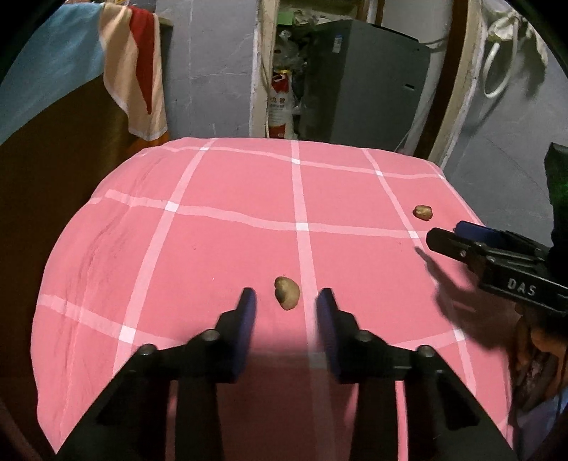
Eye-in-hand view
Out of the pink checked cloth and the small brown nut shell @ column 287, row 292, the one further from the camera is the pink checked cloth.
Width-wise, the small brown nut shell @ column 287, row 292 comes in at 1.5 cm.
From the small brown nut shell @ column 287, row 292 to the pink checked cloth @ column 194, row 221 it is 8.6 cm.
